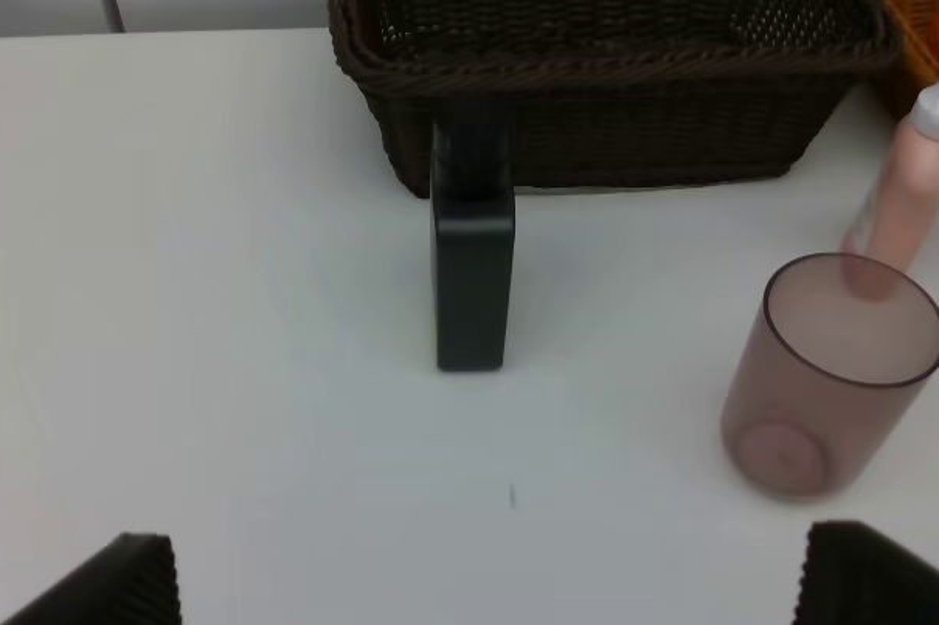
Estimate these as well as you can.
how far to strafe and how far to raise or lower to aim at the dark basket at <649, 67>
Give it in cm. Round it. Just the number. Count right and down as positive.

+9, -1

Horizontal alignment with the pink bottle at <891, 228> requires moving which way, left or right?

right

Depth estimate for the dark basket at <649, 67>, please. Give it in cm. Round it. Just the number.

46

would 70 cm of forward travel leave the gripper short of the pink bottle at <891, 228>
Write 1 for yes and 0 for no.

0

